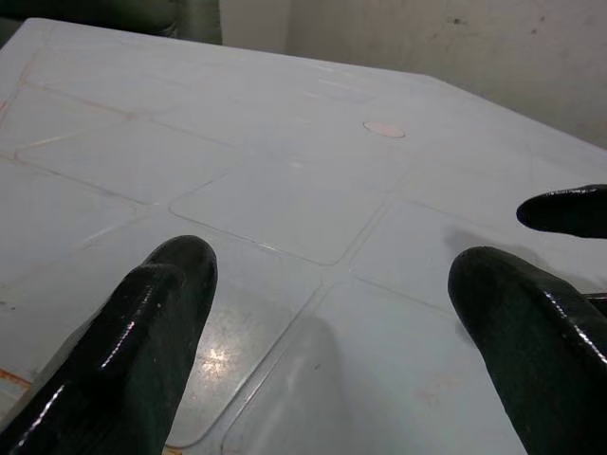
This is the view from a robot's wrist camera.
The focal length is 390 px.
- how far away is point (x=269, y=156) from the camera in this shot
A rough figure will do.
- 294 mm.
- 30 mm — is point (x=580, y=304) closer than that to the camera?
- No.
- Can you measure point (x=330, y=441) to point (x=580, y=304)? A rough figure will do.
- 83 mm.
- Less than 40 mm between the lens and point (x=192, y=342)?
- No.
